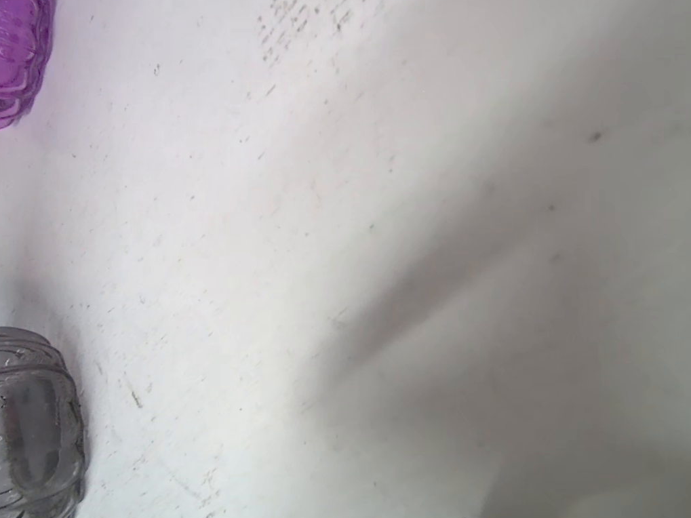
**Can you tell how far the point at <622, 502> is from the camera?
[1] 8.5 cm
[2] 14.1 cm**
1

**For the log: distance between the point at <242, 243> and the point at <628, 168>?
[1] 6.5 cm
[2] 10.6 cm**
2

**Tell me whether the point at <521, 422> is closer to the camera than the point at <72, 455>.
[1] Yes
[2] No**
1

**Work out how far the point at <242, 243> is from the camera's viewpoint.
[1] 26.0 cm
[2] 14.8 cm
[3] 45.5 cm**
2

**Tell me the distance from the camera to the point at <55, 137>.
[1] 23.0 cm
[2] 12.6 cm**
1

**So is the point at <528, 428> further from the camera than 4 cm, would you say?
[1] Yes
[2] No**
1

